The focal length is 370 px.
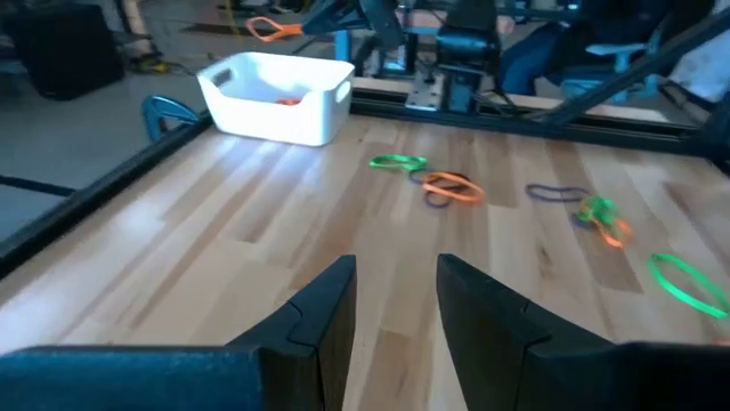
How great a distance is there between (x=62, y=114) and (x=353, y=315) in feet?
11.023

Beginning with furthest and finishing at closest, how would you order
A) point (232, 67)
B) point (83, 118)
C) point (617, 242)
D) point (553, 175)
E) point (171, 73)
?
point (171, 73) → point (83, 118) → point (232, 67) → point (553, 175) → point (617, 242)

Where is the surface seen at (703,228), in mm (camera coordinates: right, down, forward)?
(364, 22, 397)

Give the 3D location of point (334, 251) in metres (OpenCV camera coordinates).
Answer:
(-0.031, 0.041, 0.352)

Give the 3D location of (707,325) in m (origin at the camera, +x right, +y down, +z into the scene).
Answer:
(0.275, 0.095, 0.296)

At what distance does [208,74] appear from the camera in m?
0.522

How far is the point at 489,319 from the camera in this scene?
71mm

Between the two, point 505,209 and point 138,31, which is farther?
point 138,31

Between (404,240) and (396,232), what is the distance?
1.4 cm

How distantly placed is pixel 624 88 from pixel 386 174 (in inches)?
13.95

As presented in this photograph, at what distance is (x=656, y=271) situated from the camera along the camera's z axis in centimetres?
34.3

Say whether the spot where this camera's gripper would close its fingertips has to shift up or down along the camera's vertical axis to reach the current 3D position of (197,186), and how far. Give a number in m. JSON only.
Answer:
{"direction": "up", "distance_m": 0.045}

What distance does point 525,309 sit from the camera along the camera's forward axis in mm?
71

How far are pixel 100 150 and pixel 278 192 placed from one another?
235.3cm

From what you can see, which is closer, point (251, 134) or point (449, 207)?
point (449, 207)

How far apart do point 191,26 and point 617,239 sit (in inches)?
202.75

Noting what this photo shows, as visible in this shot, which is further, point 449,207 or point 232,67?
point 232,67

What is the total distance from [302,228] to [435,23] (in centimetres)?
138.9

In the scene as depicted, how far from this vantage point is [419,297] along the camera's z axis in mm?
312

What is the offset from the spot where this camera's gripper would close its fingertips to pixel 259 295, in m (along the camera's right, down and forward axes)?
(-0.100, 0.053, 0.198)

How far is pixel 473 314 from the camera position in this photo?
7.8 cm

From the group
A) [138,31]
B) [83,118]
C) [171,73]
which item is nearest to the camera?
[83,118]

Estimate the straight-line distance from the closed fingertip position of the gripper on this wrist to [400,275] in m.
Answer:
0.225

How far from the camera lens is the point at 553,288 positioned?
32.3cm

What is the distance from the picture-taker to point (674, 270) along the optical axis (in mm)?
346

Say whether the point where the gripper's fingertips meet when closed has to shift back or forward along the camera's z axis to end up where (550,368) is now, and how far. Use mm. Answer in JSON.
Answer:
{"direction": "back", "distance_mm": 57}

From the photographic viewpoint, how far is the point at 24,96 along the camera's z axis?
2788 millimetres
